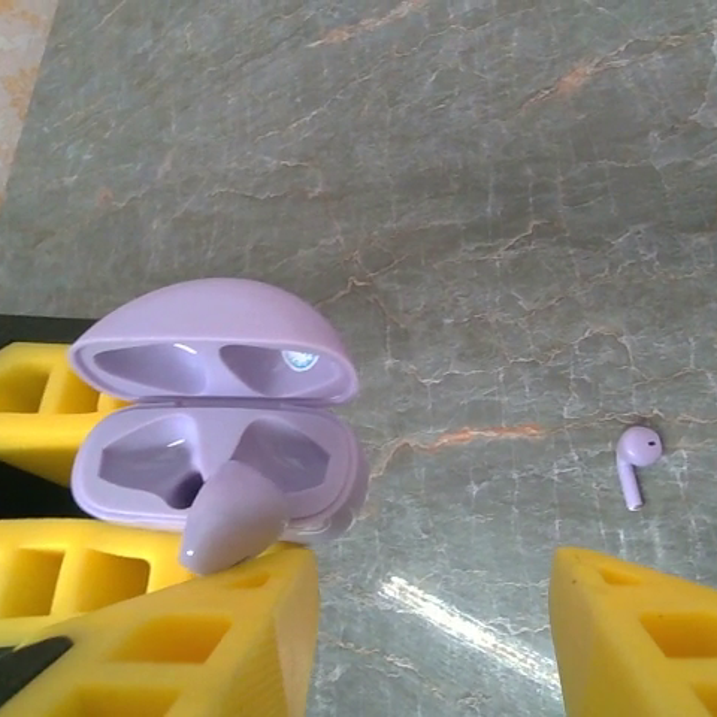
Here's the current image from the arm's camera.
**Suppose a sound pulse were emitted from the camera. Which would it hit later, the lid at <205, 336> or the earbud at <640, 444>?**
the earbud

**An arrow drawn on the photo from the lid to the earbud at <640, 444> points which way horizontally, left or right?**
right

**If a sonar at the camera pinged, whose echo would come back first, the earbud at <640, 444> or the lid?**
the lid

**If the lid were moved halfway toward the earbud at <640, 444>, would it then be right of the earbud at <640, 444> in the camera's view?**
no

